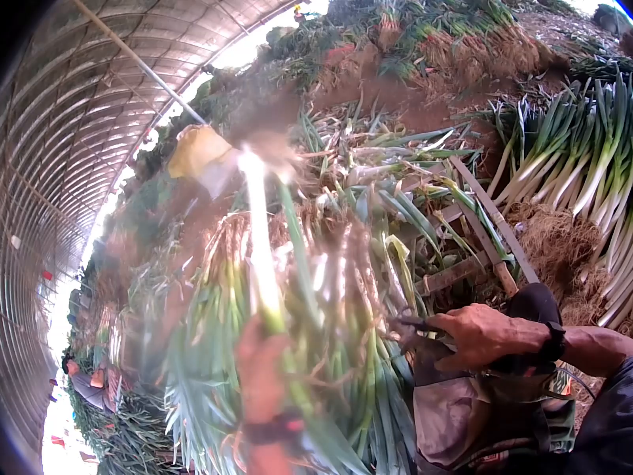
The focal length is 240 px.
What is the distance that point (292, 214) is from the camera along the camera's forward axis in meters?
0.634

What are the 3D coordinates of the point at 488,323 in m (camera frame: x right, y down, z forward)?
(0.223, 0.111, 0.246)

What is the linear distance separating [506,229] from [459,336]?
408mm

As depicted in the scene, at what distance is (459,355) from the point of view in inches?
10.34

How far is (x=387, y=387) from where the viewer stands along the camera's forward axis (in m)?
0.428

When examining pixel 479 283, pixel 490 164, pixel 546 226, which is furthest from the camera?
pixel 490 164

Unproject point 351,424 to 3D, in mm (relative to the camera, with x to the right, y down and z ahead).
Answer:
(64, 385, 390)

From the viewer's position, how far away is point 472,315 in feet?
0.879

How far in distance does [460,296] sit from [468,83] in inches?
49.07

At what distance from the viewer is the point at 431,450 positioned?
0.279 metres

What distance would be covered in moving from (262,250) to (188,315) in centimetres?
44.5

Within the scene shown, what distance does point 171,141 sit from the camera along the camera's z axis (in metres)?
5.610

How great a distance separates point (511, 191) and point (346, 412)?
0.887 m

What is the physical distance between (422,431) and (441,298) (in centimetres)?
50.1

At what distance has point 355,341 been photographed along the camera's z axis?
502 mm

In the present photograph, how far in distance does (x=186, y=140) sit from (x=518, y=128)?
2075mm

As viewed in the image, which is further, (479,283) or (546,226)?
(479,283)

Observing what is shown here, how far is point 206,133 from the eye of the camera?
1.666 metres

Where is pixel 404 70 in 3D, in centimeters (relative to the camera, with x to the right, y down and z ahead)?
(57.6, -116.8, 132.1)

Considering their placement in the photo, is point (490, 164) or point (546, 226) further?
point (490, 164)

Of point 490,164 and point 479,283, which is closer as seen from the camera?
point 479,283

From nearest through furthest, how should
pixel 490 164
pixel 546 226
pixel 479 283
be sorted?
pixel 546 226, pixel 479 283, pixel 490 164

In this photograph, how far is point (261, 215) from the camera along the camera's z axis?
391 millimetres
